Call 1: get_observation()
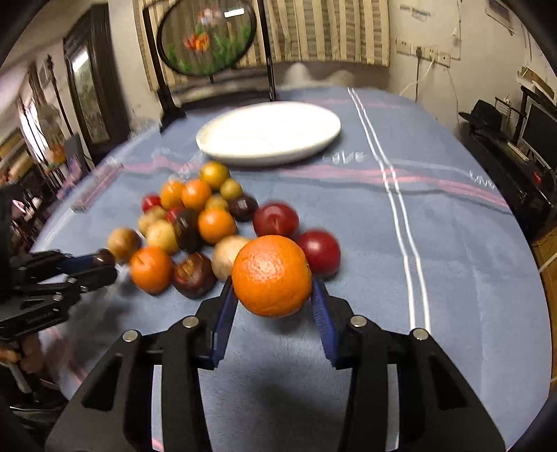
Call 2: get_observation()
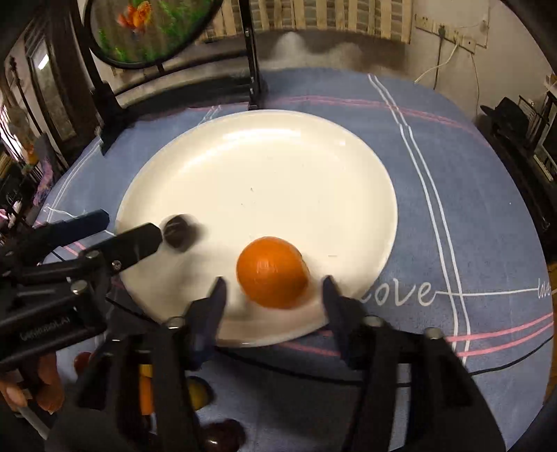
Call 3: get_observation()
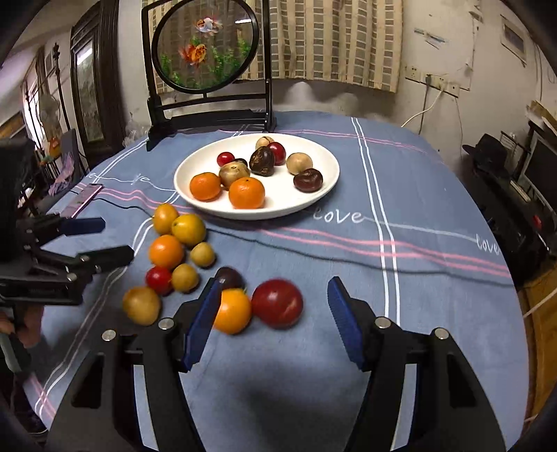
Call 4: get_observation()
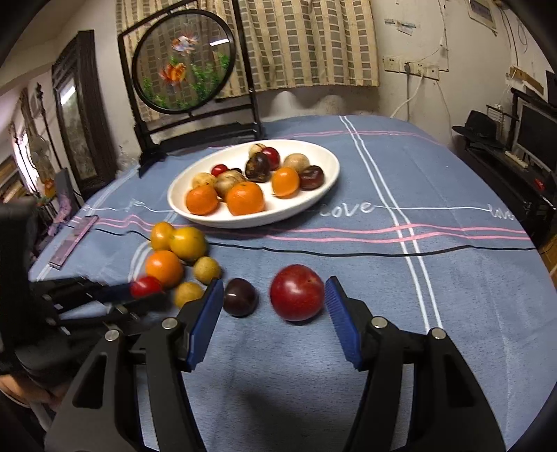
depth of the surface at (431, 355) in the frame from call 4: 5 cm.
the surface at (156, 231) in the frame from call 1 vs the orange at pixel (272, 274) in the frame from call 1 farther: The surface at (156, 231) in the frame from call 1.
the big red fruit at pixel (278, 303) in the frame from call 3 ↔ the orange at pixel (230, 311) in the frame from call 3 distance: 4 cm.
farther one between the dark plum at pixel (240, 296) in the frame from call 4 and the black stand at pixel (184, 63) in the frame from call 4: The black stand.
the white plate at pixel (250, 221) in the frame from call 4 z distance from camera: 22 cm.
